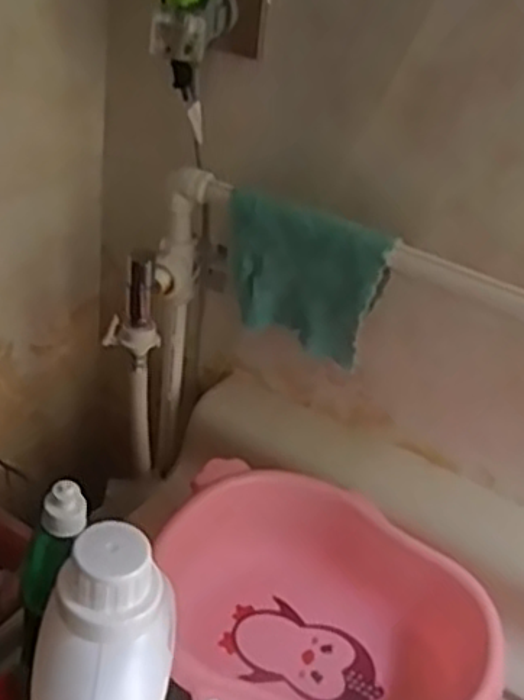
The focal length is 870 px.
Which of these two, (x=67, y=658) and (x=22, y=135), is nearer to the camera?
(x=67, y=658)

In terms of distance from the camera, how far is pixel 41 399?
3.129 feet

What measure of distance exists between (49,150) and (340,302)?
29.8 centimetres

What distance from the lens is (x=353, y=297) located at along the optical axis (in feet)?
2.420

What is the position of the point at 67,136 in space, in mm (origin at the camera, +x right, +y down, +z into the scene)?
(-178, -193, 809)

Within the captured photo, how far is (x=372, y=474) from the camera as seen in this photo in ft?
2.911

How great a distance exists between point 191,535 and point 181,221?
28.9cm

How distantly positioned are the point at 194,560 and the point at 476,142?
41.2 cm

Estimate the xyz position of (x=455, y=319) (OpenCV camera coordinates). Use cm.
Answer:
(16.2, -2.4, 75.2)

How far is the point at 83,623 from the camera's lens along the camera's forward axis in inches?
18.77

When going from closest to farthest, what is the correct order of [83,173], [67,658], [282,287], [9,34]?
[67,658] → [9,34] → [282,287] → [83,173]

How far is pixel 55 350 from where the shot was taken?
3.140 feet

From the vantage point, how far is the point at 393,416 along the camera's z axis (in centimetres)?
84.6

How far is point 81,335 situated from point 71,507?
1.396ft

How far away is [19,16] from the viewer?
0.709m

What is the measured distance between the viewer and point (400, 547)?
2.574 feet

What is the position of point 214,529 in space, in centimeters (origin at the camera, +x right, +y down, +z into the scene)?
(-4.2, 16.1, 76.9)

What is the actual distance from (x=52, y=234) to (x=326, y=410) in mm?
326

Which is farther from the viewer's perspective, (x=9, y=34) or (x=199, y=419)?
(x=199, y=419)

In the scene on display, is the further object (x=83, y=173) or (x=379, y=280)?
(x=83, y=173)

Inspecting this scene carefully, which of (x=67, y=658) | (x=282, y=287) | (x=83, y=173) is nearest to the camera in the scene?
(x=67, y=658)

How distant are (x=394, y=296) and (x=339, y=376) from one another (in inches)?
4.87

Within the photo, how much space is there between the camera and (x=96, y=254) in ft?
3.111
